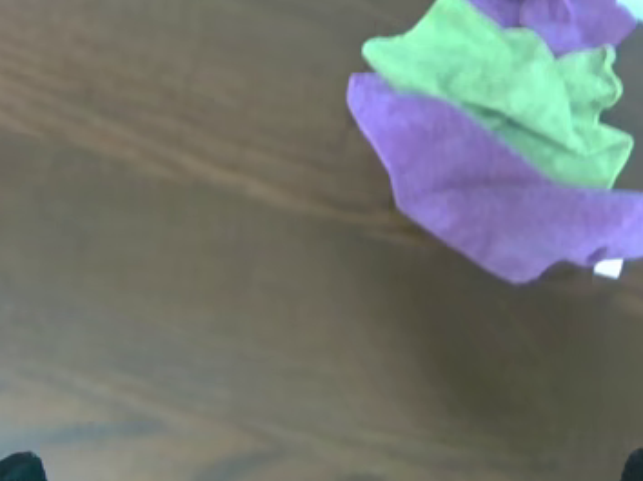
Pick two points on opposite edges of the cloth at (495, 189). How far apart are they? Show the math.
Physical size ≈ 8.8 cm
Opposite edges: (466, 255), (512, 152)
Apparent size = √((512 - 466)² + (255 - 152)²) = 113 px
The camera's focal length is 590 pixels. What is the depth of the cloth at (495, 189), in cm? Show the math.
Depth = focal length × physical size / apparent size = 590 × 8.8 / 113 = 45.9 cm
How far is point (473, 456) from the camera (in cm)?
43.5
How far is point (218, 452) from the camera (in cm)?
39.5
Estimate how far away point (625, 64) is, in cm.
60.9
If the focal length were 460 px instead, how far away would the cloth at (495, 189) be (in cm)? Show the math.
Depth = focal length × physical size / apparent size = 460 × 8.8 / 113 = 35.8 cm
